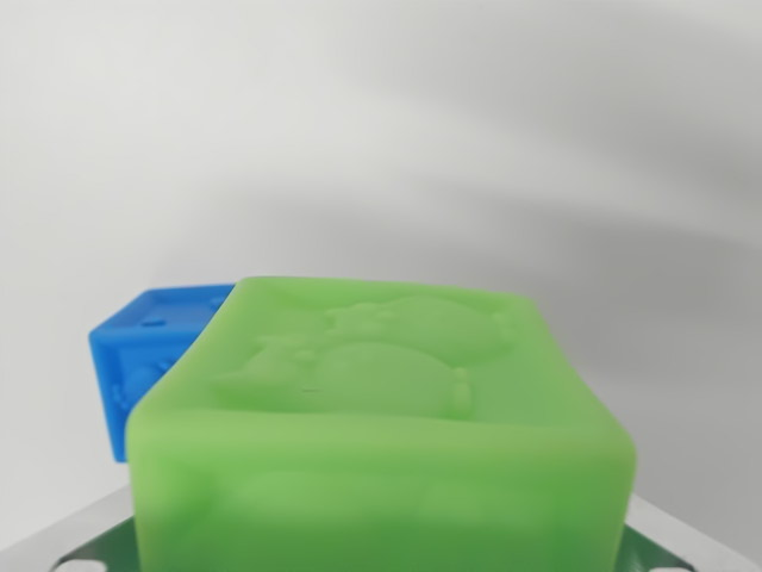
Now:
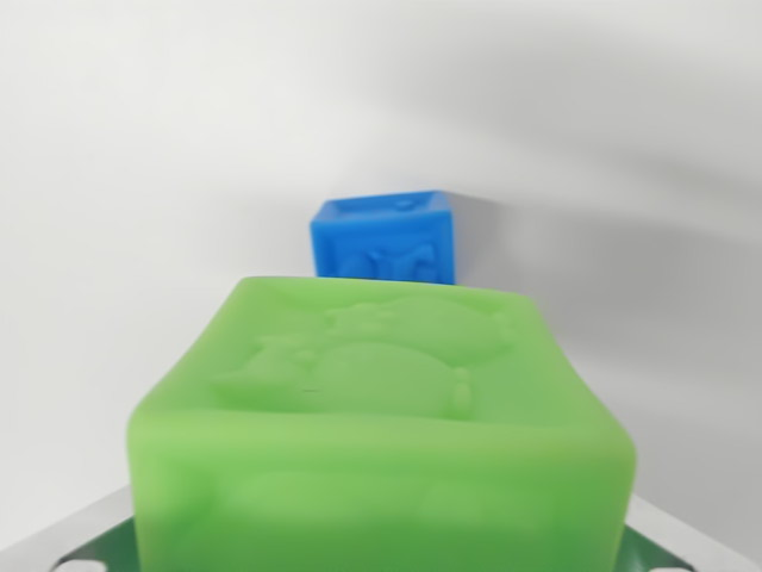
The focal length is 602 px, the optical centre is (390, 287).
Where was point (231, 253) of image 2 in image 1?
[50, 339]
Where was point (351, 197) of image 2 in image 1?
[174, 287]
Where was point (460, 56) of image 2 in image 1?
[278, 152]
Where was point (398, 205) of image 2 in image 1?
[212, 302]
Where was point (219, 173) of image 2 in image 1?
[34, 259]
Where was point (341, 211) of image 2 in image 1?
[143, 311]
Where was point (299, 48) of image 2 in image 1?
[111, 137]
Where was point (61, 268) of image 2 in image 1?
out of view
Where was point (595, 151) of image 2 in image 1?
[422, 250]
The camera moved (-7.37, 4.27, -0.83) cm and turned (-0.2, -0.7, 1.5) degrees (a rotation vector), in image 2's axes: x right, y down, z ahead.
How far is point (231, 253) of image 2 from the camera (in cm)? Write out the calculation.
In image 1: (50, 339)
Lens distortion: small
Without the rotation = (50, 339) rotated by (0.2, 0.7, -1.5) degrees = (61, 345)
Shift in x = 61 − 231 = -170 px
Pixels from centre = 61 − 390 = -329 px
Depth = (focal length × move right − pixels from centre × move ahead) ÷ shift = (602 × (-7.37) − (-329) × (-0.83)) ÷ (-170) = (-4436.74 − 273.07) ÷ (-170) = -4709.81 ÷ (-170) = 27.7 cm
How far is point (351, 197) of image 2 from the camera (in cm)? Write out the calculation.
In image 1: (174, 287)
Lens distortion: small
Without the rotation = (174, 287) rotated by (0.2, 0.7, -1.5) degrees = (182, 290)
Shift in x = 182 − 351 = -169 px
Pixels from centre = 182 − 390 = -208 px
Depth = (focal length × move right − pixels from centre × move ahead) ÷ shift = (602 × (-7.37) − (-208) × (-0.83)) ÷ (-169) = (-4436.74 − 172.64) ÷ (-169) = -4609.38 ÷ (-169) = 27.3 cm
